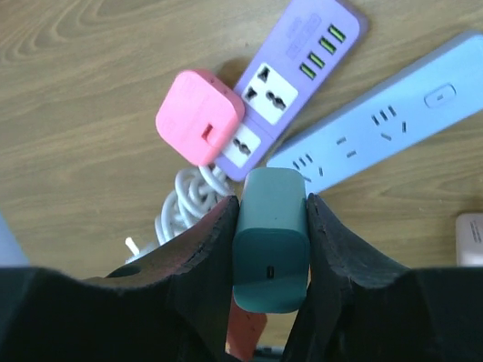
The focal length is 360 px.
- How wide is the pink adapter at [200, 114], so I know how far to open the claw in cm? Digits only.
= 5.8
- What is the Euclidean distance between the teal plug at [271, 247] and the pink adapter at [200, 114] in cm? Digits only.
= 16.4
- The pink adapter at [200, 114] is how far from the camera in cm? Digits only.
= 26.6
